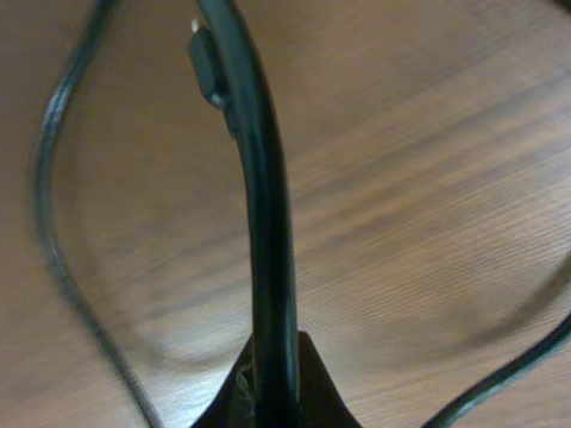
* **the spot at pixel 46,54 depth (from camera):** 17.0 cm
* **how much farther the spot at pixel 54,388 is than the spot at pixel 318,167:** 7.2 cm
* **distance camera to the spot at pixel 503,372:** 15.2 cm
* **the spot at pixel 199,271 depth beyond the spot at pixel 509,289:** 3.3 cm
